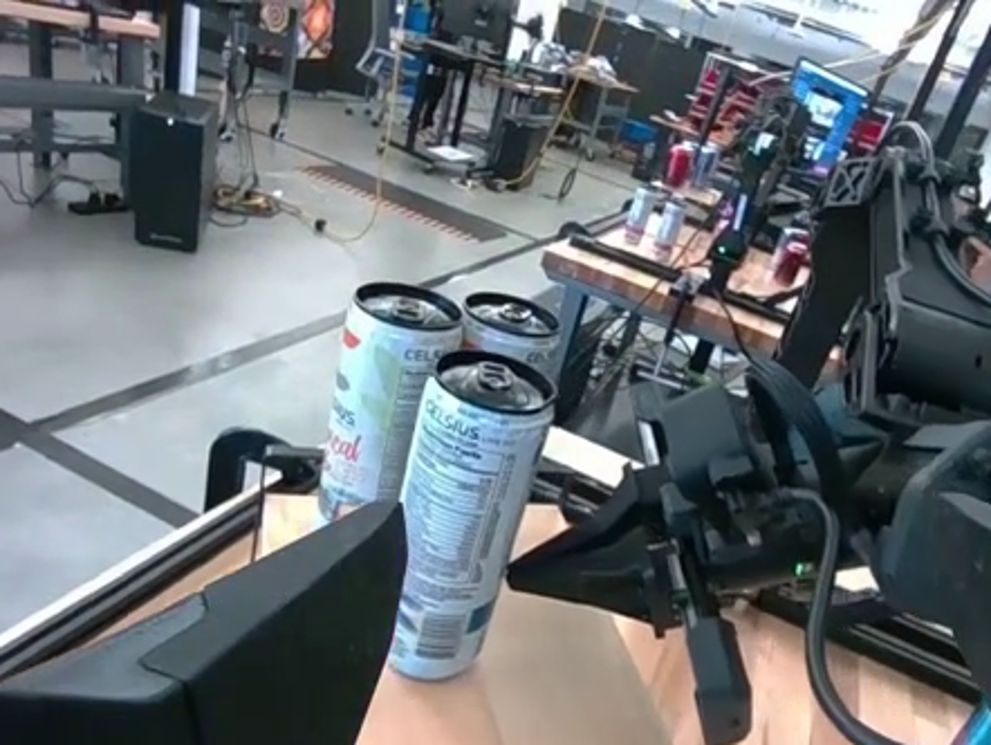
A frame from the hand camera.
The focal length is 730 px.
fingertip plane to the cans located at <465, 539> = 7 inches
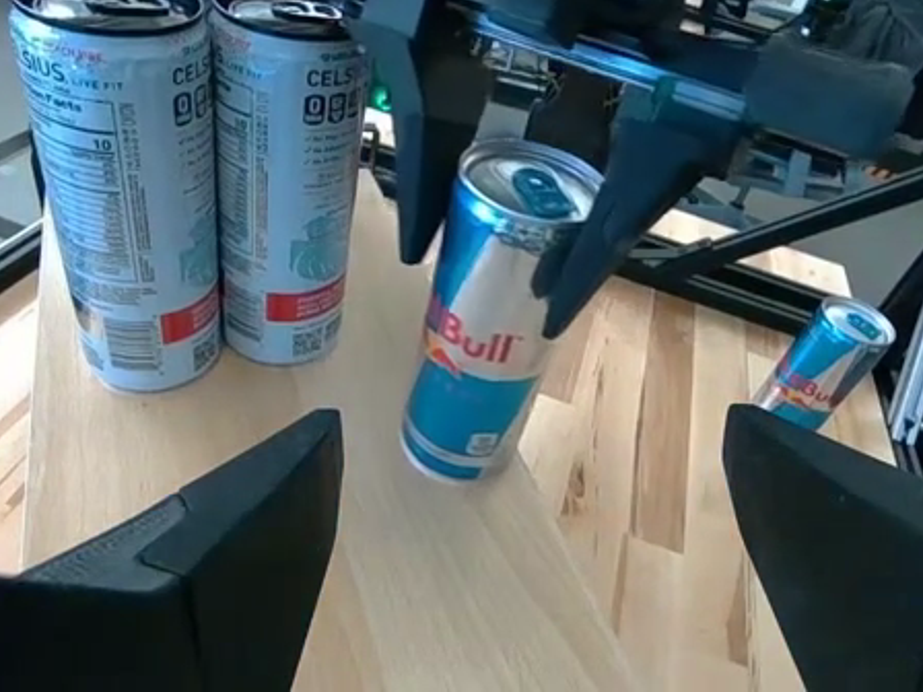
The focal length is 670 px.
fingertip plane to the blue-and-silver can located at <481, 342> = 5 inches
